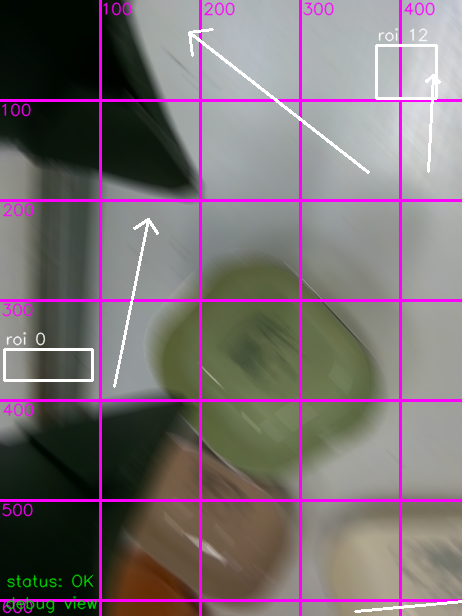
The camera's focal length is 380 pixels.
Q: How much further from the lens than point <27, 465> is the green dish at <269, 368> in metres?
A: 0.205 m
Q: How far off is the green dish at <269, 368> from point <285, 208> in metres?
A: 0.118 m
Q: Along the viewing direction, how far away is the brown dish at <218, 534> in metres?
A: 0.354 m
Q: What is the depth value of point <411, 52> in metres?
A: 0.208 m
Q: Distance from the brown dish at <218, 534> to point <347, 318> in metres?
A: 0.246 m
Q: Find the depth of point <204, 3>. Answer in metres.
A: 0.244 m
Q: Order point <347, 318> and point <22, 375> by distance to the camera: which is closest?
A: Point <347, 318>
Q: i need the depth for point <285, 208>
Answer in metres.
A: 0.256 m
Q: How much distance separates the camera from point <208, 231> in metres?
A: 0.282 m
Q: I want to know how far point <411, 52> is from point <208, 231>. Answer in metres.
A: 0.162 m
